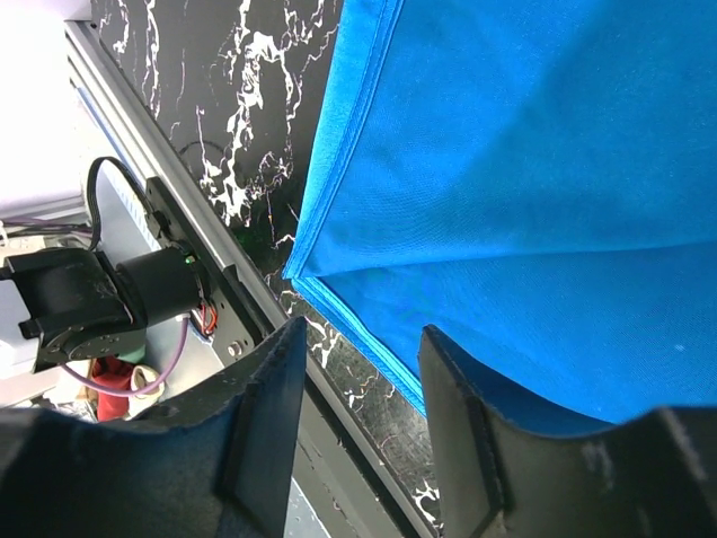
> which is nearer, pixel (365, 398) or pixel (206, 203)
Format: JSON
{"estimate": "pixel (365, 398)"}
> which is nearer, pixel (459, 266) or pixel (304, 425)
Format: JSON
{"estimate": "pixel (459, 266)"}
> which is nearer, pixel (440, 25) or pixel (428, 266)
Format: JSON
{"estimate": "pixel (440, 25)"}
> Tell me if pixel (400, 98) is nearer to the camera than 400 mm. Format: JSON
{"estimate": true}
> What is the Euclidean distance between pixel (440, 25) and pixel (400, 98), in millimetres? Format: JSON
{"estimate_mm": 33}
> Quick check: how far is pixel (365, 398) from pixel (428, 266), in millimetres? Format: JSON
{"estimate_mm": 126}
